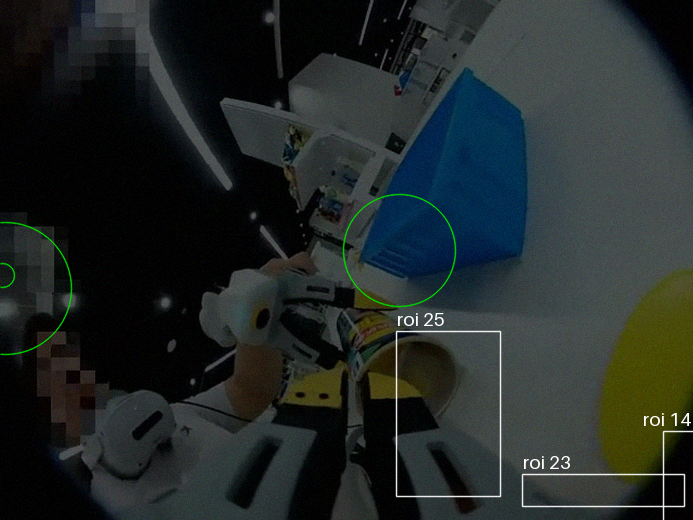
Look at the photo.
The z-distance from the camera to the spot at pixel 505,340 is 10.6 cm.
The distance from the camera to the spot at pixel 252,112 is 116.4 cm.
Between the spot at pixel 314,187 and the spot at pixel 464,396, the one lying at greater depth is the spot at pixel 314,187.
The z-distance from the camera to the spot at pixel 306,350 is 24.6 cm.
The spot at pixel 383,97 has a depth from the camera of 247.6 cm.
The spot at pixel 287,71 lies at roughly 245.0 cm from the camera.
